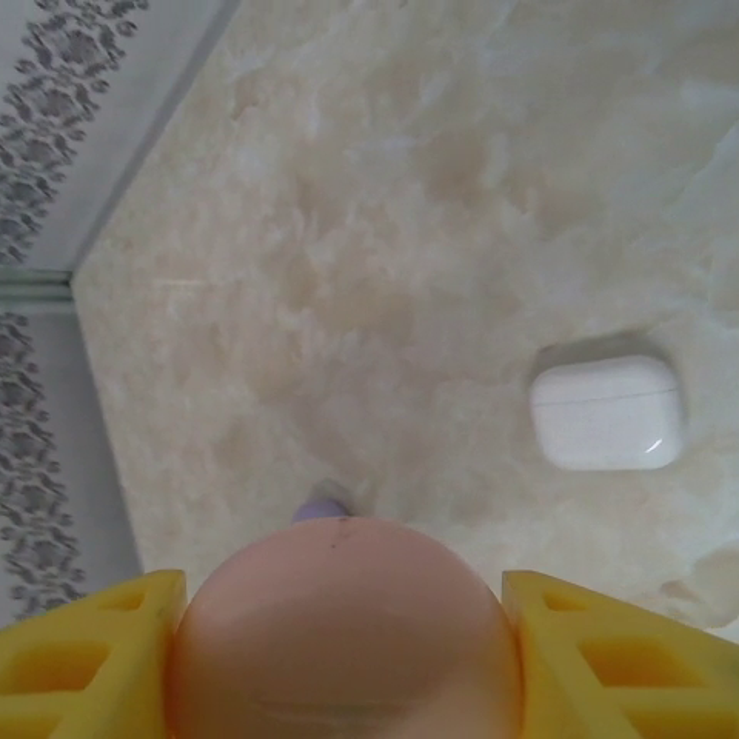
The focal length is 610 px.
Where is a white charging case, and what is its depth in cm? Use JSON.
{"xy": [610, 414], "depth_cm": 23.5}
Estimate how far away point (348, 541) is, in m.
0.084
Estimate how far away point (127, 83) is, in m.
0.498
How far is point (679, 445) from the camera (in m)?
0.226
